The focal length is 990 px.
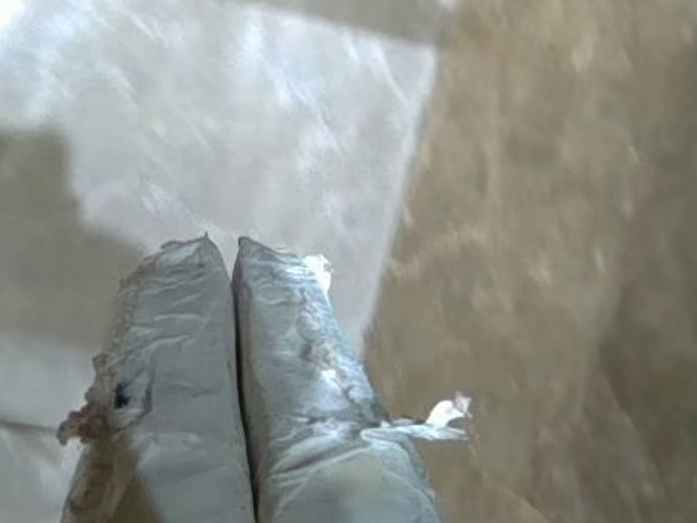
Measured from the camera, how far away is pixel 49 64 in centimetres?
52.5

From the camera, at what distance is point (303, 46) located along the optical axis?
57.7cm

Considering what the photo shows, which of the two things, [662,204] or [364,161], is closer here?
[662,204]

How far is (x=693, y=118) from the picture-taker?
1.354 ft

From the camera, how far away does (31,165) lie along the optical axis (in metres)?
0.532

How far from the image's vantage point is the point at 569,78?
0.491m

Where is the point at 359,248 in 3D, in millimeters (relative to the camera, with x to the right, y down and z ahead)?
(4, -7, 617)

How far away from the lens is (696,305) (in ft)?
1.300

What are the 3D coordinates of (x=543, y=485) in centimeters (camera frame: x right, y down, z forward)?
(8.5, 10.2, 46.1)

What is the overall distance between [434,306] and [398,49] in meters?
0.153

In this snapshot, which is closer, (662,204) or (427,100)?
(662,204)

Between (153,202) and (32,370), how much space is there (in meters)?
0.123

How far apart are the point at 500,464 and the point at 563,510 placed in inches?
2.03

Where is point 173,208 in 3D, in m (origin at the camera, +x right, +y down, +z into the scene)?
(-0.103, -0.031, 0.568)

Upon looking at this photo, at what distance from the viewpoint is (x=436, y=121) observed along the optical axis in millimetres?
599

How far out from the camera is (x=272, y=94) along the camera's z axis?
22.68 inches

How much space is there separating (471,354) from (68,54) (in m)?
0.270

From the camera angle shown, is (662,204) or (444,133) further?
(444,133)

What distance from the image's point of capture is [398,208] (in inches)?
24.39

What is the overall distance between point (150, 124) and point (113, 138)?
0.022 meters

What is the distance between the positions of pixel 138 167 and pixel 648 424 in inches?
11.88
